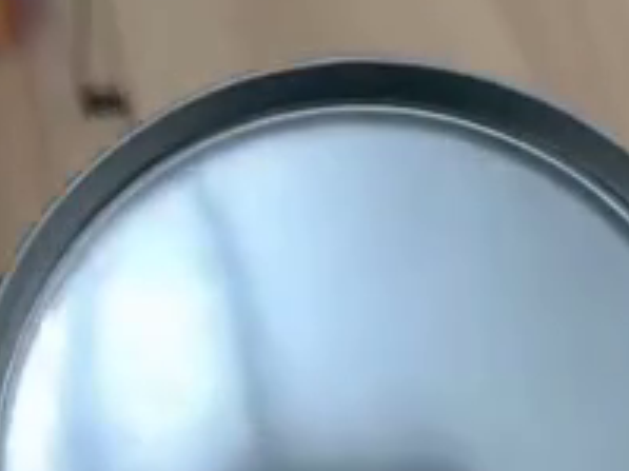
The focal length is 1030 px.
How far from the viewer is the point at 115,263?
3.68 inches

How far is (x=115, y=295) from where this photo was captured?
0.093 meters

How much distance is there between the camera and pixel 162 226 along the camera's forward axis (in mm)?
95

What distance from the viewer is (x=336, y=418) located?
9.2 cm

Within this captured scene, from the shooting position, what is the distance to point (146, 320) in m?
0.093

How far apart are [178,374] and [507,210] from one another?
0.034 meters

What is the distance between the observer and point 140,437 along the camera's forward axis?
0.294 ft

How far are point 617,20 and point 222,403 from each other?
26.9cm

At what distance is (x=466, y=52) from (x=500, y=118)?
0.218 metres

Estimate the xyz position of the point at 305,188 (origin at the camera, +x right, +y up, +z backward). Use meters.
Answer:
(-0.001, 0.005, -0.097)

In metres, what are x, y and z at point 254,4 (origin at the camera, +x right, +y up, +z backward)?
(-0.018, 0.069, -0.304)

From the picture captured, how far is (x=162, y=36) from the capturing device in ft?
0.964

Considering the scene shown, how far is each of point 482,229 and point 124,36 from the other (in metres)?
0.214

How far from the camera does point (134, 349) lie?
92mm

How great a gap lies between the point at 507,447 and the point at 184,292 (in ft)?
0.103

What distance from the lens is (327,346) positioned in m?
0.094

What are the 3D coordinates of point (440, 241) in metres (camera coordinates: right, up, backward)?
(0.012, 0.000, -0.097)
